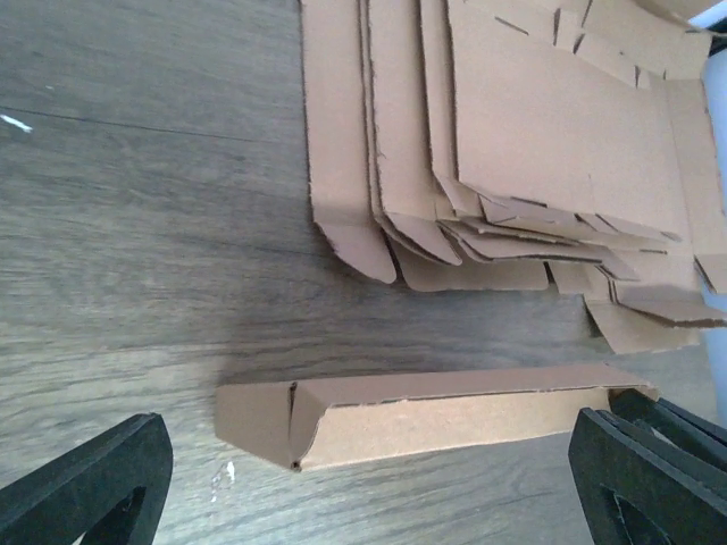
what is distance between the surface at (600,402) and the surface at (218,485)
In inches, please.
8.9 inches

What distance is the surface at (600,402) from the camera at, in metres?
0.242 metres

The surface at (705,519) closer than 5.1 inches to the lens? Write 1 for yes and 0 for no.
1

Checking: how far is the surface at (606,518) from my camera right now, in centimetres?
8.1 centimetres

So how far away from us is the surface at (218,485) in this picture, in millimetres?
265 millimetres

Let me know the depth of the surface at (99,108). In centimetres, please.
26.7 centimetres

